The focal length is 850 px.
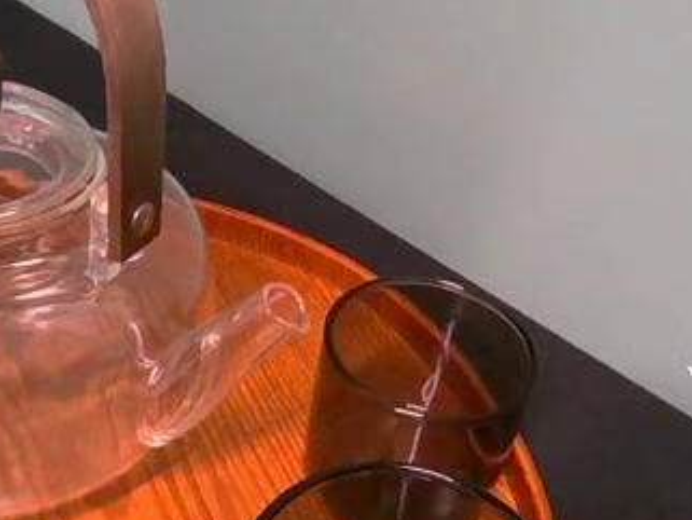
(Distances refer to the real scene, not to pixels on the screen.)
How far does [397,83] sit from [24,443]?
25.8 cm

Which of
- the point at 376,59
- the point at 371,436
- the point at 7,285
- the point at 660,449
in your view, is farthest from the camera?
the point at 376,59

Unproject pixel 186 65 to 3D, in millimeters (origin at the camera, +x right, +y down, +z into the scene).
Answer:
(-98, -119, 535)

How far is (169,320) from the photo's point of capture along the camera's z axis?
250 mm

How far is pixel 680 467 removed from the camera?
32.6 centimetres

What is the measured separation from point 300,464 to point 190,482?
0.038 metres

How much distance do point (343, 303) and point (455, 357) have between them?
0.151 ft

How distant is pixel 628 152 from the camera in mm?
346

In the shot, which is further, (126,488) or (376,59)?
(376,59)

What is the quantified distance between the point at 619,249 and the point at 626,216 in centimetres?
1.5

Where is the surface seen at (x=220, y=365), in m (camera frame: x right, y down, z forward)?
(-0.036, 0.031, 0.243)

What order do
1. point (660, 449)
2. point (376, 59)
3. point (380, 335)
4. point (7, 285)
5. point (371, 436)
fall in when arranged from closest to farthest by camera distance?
point (7, 285) → point (371, 436) → point (380, 335) → point (660, 449) → point (376, 59)

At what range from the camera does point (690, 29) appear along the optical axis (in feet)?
1.028

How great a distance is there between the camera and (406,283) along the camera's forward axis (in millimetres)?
282

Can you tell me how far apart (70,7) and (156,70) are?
1.416 feet

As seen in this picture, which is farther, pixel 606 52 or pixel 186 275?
pixel 606 52

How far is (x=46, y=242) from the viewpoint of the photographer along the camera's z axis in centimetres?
23.1

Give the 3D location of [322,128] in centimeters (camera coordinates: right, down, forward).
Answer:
(-1.3, -7.0, 46.7)

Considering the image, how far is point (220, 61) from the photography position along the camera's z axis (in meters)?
0.510

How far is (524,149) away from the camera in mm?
381

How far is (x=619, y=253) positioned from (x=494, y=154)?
74mm

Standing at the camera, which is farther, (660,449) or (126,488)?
(660,449)

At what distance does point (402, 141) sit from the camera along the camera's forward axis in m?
0.431
